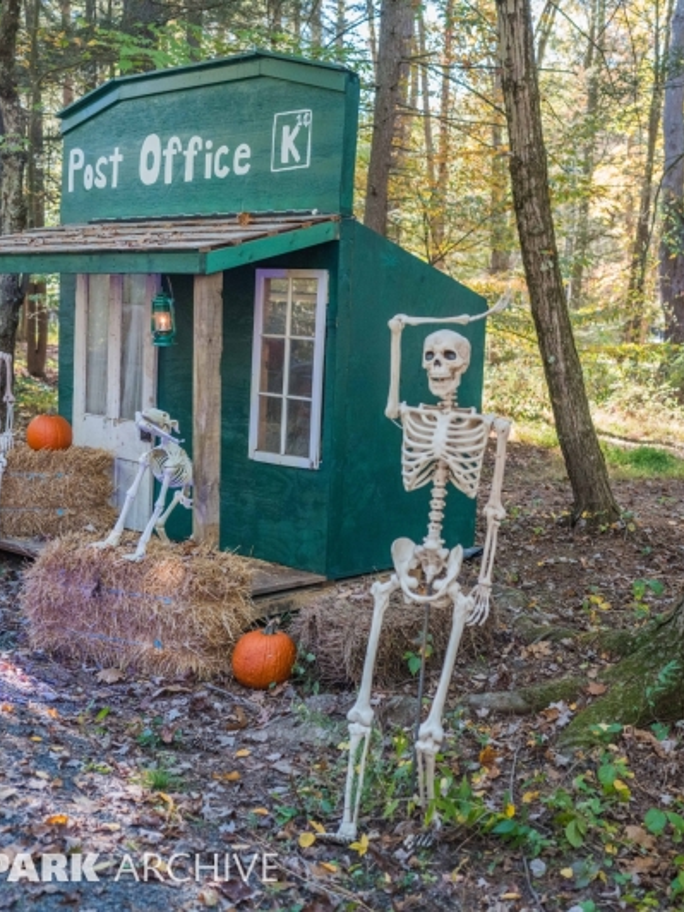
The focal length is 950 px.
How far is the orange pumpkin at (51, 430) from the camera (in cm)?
818.8
